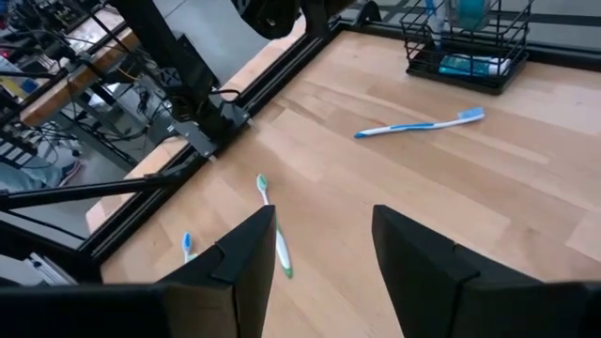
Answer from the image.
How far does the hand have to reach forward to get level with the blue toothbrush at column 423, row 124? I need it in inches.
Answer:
13.8 inches along the approach axis.
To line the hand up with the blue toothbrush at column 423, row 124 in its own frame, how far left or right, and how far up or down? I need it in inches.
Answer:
To line the gripper up with the blue toothbrush at column 423, row 124 in its own frame, it should move 6.9 inches right and 1.8 inches down.
